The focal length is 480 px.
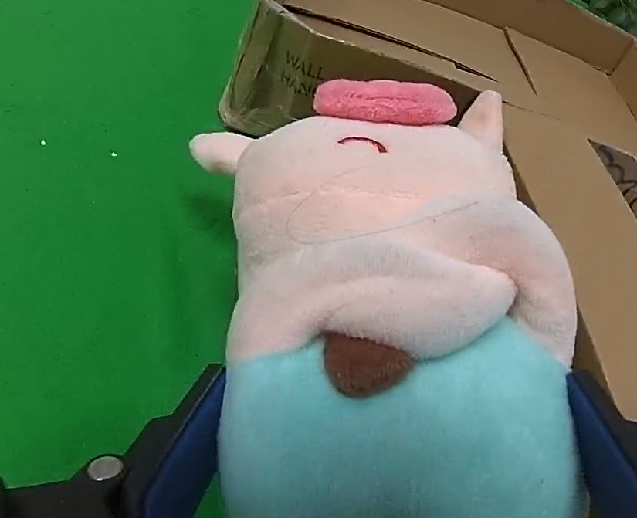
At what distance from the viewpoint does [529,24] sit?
0.467 m

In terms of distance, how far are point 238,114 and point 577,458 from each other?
0.726ft

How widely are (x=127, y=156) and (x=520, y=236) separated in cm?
20.5

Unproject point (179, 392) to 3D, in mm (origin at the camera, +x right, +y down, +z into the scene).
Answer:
(-53, 50, 168)

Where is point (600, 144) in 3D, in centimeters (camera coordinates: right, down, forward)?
(15.3, -6.3, 22.1)

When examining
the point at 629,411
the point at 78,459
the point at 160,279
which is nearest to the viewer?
the point at 629,411

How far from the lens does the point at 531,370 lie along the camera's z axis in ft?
0.292

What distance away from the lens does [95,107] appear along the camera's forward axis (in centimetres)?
25.0

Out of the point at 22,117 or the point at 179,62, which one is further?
the point at 179,62

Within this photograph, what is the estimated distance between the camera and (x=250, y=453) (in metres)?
0.084

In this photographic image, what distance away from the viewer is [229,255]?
0.695 ft

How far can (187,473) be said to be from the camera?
84 millimetres

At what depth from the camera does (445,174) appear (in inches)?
4.44

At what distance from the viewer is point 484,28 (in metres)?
0.462

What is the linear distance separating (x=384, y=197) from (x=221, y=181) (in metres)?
0.148

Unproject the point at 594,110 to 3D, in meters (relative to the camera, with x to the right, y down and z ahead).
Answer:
(0.279, -0.153, 0.411)

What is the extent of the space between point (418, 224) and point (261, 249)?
1.48 inches

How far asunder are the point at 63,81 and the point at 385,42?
24.8 centimetres

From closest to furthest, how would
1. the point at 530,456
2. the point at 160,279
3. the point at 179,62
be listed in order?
1. the point at 530,456
2. the point at 160,279
3. the point at 179,62

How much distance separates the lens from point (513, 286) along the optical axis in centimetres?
9.6

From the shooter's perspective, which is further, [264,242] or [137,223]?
[137,223]

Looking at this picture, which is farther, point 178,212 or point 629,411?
point 178,212

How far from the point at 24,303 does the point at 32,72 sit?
177mm
